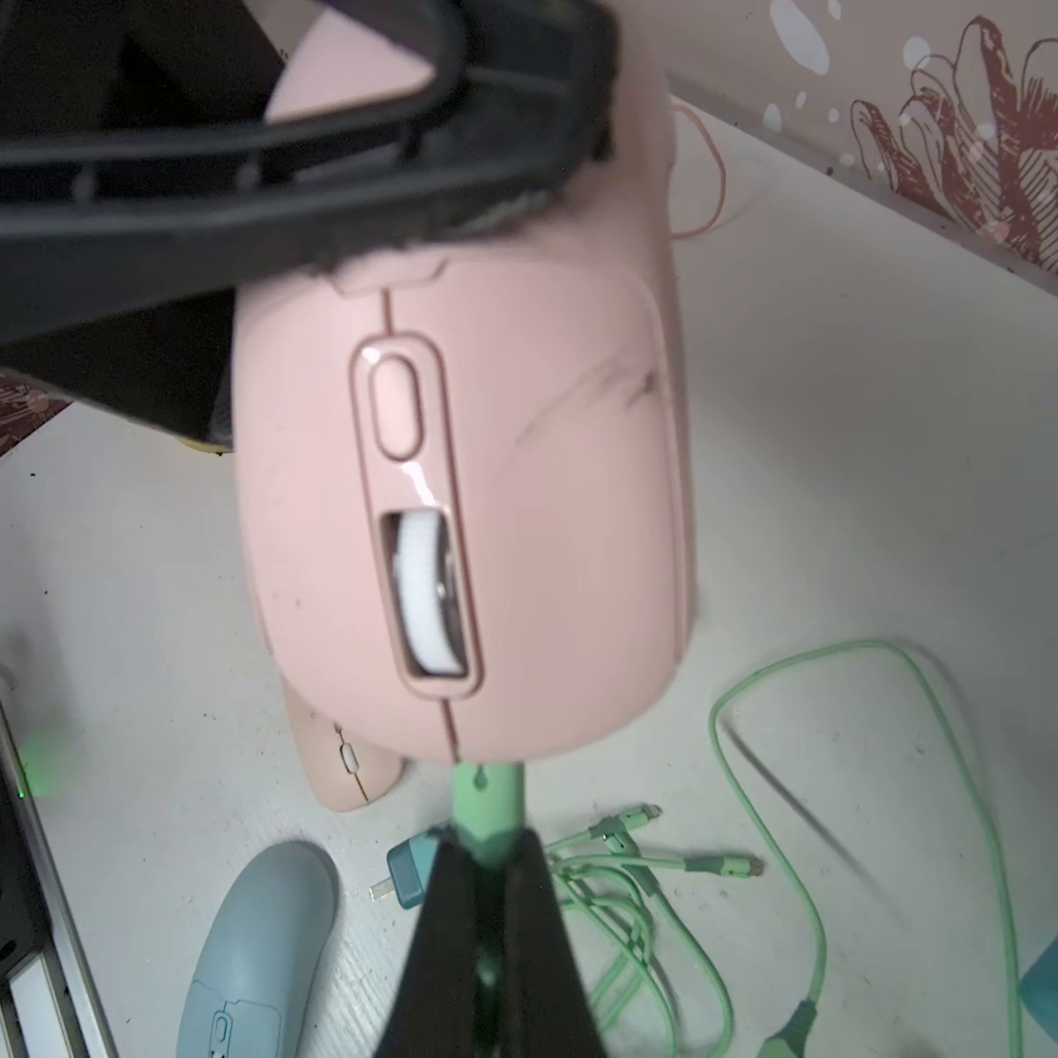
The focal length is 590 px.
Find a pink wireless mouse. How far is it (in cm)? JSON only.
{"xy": [465, 490], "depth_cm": 6.2}
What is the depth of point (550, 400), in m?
0.062
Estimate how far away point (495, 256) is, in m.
0.059
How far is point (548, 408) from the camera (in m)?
0.062
